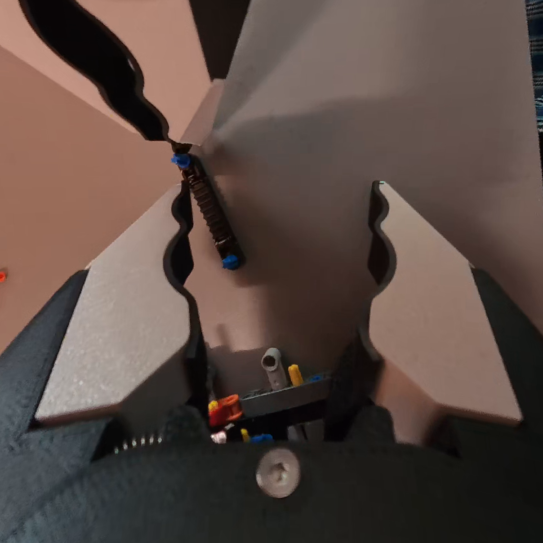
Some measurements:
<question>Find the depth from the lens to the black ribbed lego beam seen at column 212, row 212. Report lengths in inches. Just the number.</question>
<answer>6.2</answer>
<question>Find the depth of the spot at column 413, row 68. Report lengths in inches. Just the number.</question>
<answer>5.3</answer>
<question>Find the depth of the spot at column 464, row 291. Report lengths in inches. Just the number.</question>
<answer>3.3</answer>
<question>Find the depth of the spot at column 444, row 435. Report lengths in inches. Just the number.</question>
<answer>2.5</answer>
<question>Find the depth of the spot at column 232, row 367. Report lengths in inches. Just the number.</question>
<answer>6.9</answer>
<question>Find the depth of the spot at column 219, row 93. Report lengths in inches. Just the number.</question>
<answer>3.7</answer>
